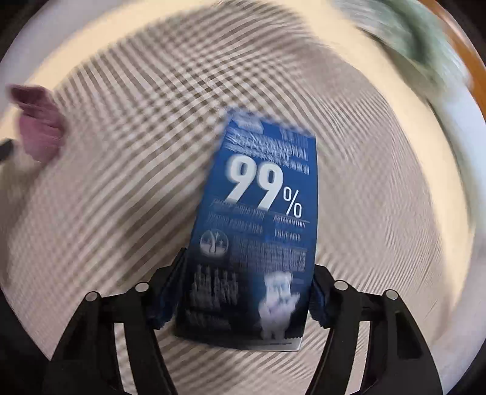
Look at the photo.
How wide does the blue box measure?
Around 7.3 cm, I'd say.

what is distance of the blue box to the camera
Estimated at 10.8 cm.

